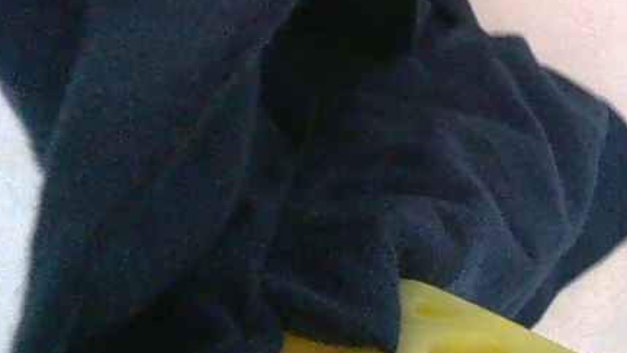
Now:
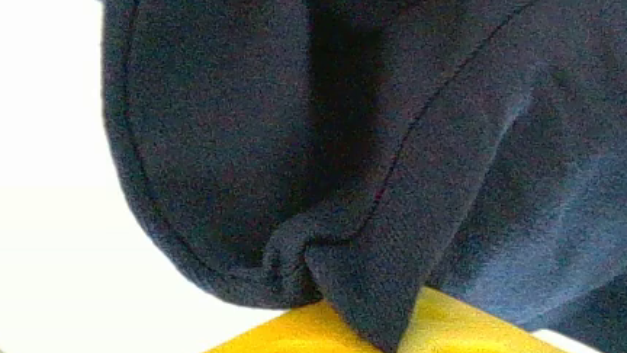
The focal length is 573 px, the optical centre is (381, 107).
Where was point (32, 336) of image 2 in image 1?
out of view
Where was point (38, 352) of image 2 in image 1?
out of view
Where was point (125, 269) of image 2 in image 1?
out of view
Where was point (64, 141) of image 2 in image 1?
out of view
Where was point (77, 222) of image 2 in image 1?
out of view
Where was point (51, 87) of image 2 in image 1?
out of view
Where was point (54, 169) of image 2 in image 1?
out of view
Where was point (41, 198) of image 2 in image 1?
out of view
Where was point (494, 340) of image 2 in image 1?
on the gripper
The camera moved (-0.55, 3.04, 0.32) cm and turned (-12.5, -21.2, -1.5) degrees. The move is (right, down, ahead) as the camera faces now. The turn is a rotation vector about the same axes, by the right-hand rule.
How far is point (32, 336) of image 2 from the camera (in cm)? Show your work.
Same point in image 1: out of view, so can't triangulate
Estimated depth ≈ 27.3 cm
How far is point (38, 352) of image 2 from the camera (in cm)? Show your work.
Same point in image 1: out of view, so can't triangulate
Estimated depth ≈ 27.1 cm
